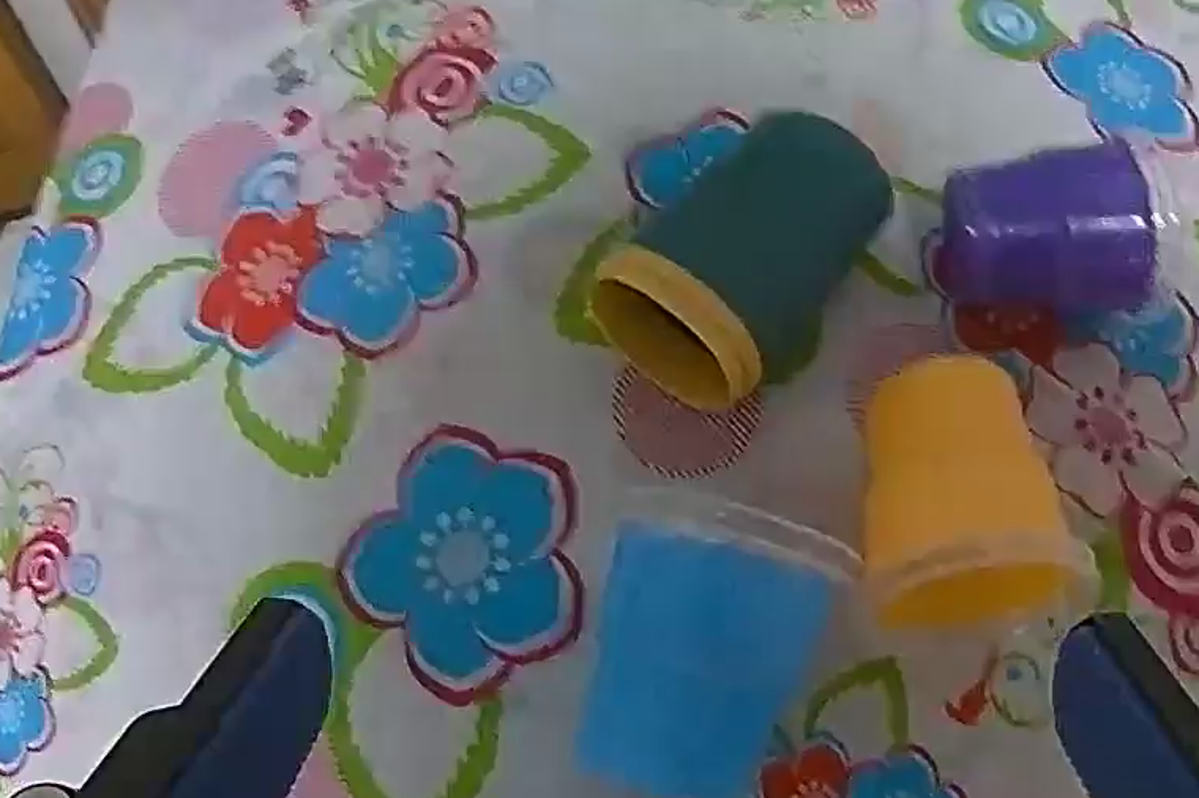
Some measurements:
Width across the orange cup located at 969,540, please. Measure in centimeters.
5.7 centimeters
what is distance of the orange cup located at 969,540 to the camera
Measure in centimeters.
25.2 centimeters
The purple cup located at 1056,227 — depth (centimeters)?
32.8 centimeters
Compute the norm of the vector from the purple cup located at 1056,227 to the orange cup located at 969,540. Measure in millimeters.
133 millimeters
